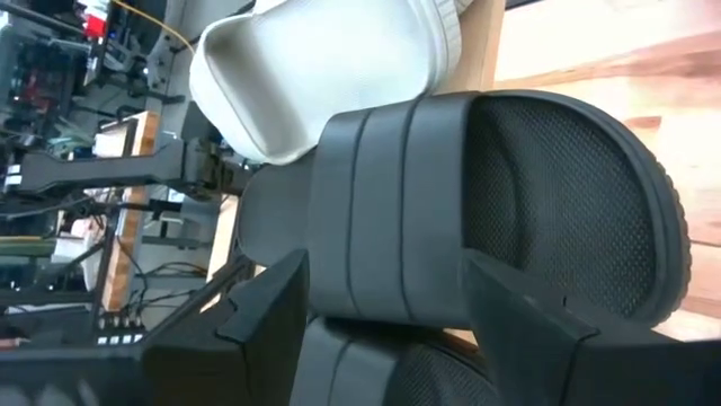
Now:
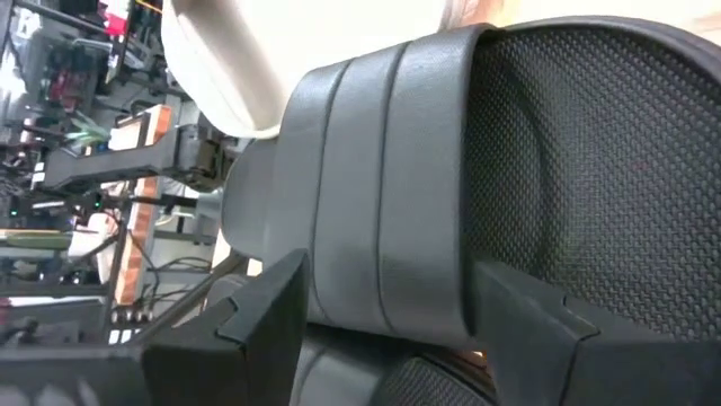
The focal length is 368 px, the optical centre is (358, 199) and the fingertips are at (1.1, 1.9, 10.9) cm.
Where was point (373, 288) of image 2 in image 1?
[397, 286]
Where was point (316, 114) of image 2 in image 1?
[344, 155]
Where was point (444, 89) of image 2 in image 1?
[448, 143]
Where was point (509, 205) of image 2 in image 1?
[493, 224]
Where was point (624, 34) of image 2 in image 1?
[570, 110]
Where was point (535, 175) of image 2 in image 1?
[511, 201]
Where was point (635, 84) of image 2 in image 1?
[577, 143]
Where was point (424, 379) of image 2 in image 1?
[428, 361]
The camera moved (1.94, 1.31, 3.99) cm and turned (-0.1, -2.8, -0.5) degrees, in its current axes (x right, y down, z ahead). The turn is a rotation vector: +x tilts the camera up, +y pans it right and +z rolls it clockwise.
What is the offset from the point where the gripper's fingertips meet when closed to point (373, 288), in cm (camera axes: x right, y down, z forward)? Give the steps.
In image 1: (397, 286)
Lens distortion: small
With the camera's turn undone = (397, 286) rotated by (0.1, 2.8, 0.5) degrees = (415, 286)
Shift in x = 415 − 373 = 42 px
Pixels from centre = 415 − 358 = 57 px
Depth = (focal length × move right − pixels from centre × move ahead) ÷ shift = (368 × 1.94 − 57 × 3.99) ÷ 42 = (713.92 − 227.43) ÷ 42 = 486.49 ÷ 42 = 11.6 cm
Right of the camera = (x − centre x) × depth ÷ focal length = (373 − 358) × 11.6 ÷ 368 = 0.5 cm
Down from the camera = (y − centre y) × depth ÷ focal length = (288 − 199) × 11.6 ÷ 368 = 2.8 cm
From the fingertips = (right, down, depth) − fingertips = (0.5, 2.8, 11.6) − (1.1, 1.9, 10.9) = (-0.6, 0.9, 0.7) cm
Is that point where the fingertips would close? maybe
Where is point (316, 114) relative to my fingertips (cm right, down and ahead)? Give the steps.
In image 1: (344, 155)
Lens distortion: small
With the camera's turn undone = (344, 155) rotated by (0.1, 2.8, 0.5) degrees = (362, 154)
Shift in x = 362 − 316 = 46 px
Pixels from centre = 362 − 358 = 4 px
Depth = (focal length × move right − pixels from centre × move ahead) ÷ shift = (368 × 1.94 − 4 × 3.99) ÷ 46 = (713.92 − 15.96) ÷ 46 = 697.96 ÷ 46 = 15.2 cm
Right of the camera = (x − centre x) × depth ÷ focal length = (316 − 358) × 15.2 ÷ 368 = -1.7 cm
Down from the camera = (y − centre y) × depth ÷ focal length = (114 − 199) × 15.2 ÷ 368 = -3.5 cm
From the fingertips = (right, down, depth) − fingertips = (-1.7, -3.5, 15.2) − (1.1, 1.9, 10.9) = (-2.8, -5.4, 4.3) cm
Is that point where the fingertips would close? no
